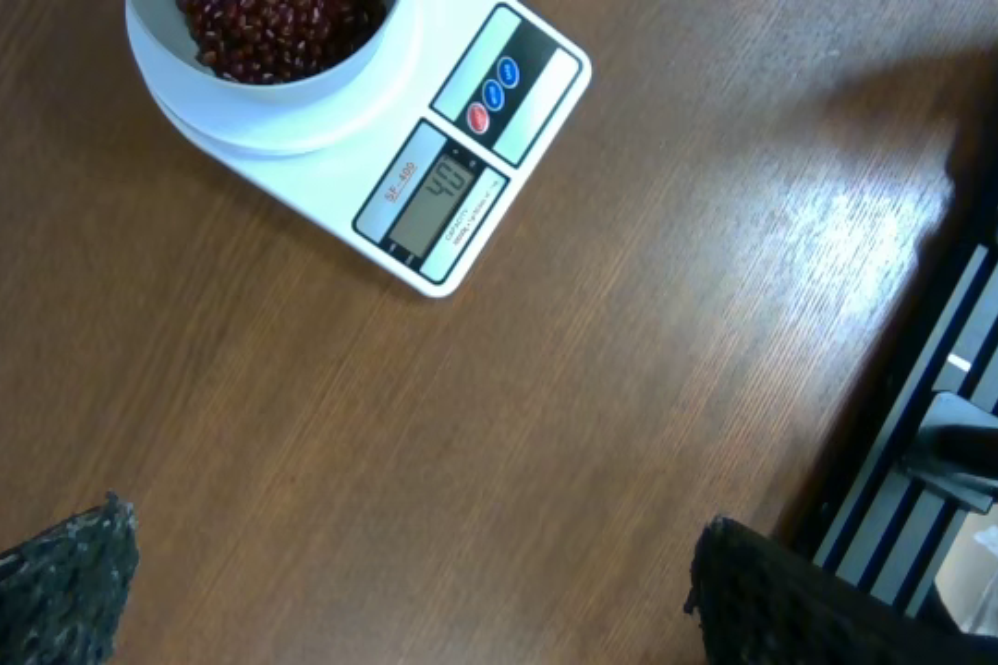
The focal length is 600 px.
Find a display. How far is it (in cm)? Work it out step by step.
Location: (450, 178)
Edge pixels: (404, 248), (459, 163)
Size in pixels = √((459 - 404)² + (248 - 163)²) = 101 px
Physical size ≈ 5.3 cm
Distance from the camera = focal length · physical size / size in pixels = 600 · 5.3 / 101 = 31.5 cm
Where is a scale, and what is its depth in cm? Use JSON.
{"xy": [400, 157], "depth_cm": 30.4}
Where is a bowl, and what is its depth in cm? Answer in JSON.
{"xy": [191, 76], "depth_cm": 26.0}
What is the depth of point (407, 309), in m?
0.323
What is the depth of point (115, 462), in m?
0.316
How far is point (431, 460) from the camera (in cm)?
32.0
